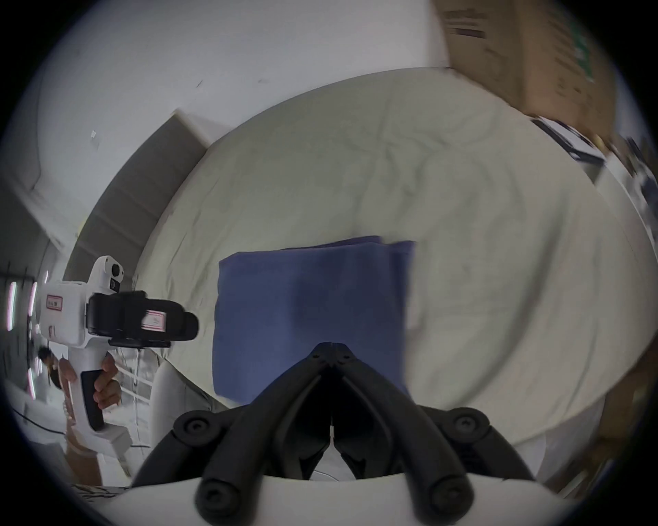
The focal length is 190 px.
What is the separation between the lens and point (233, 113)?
84.1 cm

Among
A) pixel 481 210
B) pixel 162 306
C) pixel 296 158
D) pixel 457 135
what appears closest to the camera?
pixel 162 306

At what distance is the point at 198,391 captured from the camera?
0.855ft

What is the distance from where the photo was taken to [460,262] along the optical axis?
173 mm

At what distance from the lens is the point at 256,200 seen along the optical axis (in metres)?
0.353

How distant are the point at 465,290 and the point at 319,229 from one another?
7.47 inches

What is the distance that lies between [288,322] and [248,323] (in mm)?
53

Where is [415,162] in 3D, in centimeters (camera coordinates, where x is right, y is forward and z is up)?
(13.2, 25.2, 15.4)

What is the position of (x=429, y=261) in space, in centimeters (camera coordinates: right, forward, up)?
(10.6, 18.7, 0.2)

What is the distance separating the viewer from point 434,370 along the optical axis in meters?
0.140

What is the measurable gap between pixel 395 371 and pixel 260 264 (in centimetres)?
18.3

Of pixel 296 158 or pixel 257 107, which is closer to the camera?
pixel 296 158

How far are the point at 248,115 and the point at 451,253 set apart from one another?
1245 millimetres

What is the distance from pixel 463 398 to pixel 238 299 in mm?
256

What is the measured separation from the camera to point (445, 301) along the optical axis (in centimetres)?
16.4

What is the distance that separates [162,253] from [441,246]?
701mm

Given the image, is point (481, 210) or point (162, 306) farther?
point (481, 210)

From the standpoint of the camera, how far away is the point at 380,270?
0.178 metres

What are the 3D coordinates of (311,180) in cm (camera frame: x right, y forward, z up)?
(-3.0, 31.6, 14.2)

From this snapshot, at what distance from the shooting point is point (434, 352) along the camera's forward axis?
14.8 cm

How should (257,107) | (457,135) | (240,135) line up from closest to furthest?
(457,135), (240,135), (257,107)

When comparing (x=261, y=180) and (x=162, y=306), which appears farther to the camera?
(x=261, y=180)

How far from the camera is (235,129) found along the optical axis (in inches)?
33.97
